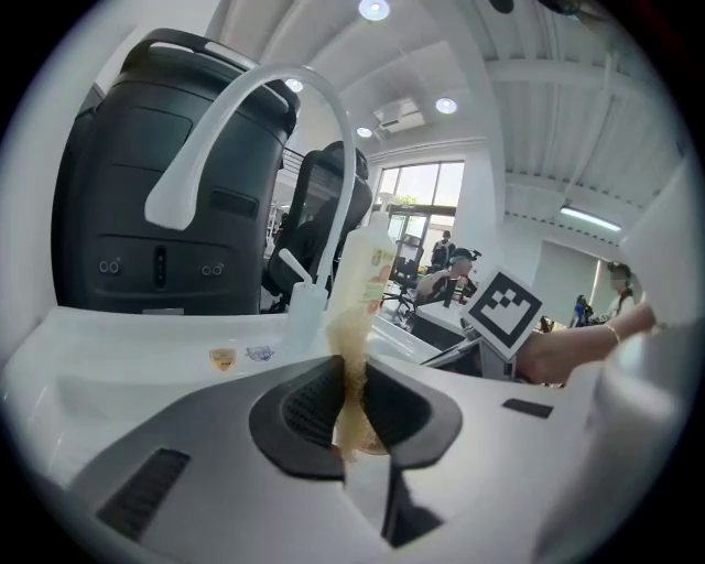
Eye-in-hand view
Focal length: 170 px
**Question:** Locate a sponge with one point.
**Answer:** <354, 362>

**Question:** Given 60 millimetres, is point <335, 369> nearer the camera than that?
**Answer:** No

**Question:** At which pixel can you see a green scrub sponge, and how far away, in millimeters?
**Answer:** I don't see any green scrub sponge in this image.

